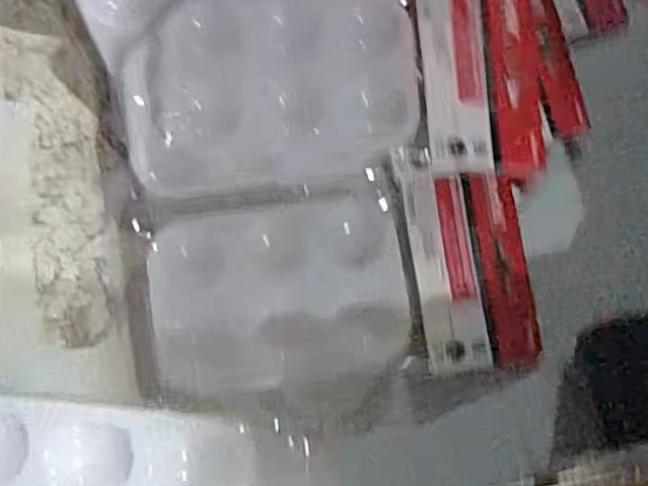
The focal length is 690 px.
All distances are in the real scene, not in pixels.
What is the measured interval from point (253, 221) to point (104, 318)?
0.094 m

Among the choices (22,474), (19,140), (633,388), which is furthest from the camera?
(19,140)

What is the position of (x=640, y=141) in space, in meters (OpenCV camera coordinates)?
(0.179, -0.057, 0.388)

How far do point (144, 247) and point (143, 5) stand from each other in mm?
127

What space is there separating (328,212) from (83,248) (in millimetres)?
135

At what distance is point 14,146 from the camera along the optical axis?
391 mm

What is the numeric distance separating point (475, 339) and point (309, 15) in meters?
0.187

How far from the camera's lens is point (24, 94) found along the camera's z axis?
398 mm

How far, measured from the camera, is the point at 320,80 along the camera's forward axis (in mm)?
349

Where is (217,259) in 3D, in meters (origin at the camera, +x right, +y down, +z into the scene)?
(-0.053, 0.008, 0.346)

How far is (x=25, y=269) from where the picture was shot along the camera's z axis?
37.5cm

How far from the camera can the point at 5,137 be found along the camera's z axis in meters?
0.391

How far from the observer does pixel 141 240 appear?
0.344m

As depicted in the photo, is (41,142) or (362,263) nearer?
(362,263)

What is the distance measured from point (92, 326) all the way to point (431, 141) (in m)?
0.198

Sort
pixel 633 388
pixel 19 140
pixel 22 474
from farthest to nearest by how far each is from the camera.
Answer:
pixel 19 140 > pixel 633 388 > pixel 22 474

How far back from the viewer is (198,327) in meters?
0.339

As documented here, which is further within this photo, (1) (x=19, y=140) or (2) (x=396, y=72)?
(1) (x=19, y=140)

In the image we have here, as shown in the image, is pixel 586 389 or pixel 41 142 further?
pixel 41 142

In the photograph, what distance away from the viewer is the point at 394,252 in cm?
35.2

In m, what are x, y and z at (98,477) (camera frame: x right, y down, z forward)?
(-0.085, 0.089, 0.266)

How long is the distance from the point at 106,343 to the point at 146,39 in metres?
0.158

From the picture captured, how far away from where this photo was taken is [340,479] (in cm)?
33.9
